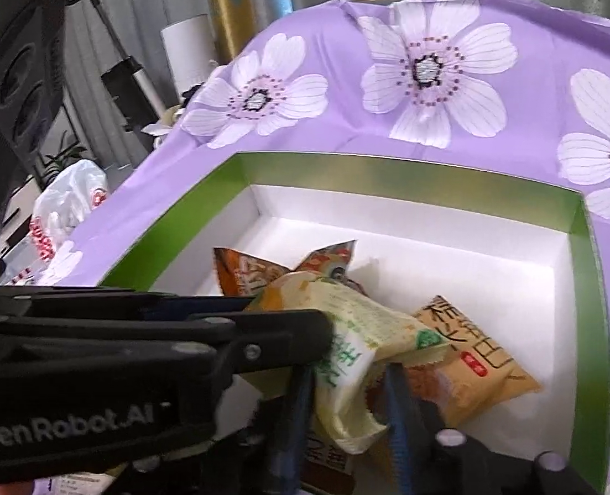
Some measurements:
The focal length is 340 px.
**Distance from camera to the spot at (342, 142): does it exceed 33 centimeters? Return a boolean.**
true

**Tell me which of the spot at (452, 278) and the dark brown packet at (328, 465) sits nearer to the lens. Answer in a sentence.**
In the depth comparison of the spot at (452, 278) and the dark brown packet at (328, 465), the closer one is the dark brown packet at (328, 465).

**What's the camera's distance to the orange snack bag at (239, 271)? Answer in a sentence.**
Relative to the camera, the orange snack bag at (239, 271) sits at a depth of 18.7 centimeters.

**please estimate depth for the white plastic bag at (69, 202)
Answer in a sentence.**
From the lens, the white plastic bag at (69, 202) is about 64.9 centimeters away.

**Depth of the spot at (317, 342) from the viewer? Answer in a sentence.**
In this image, the depth of the spot at (317, 342) is roughly 10.9 centimeters.

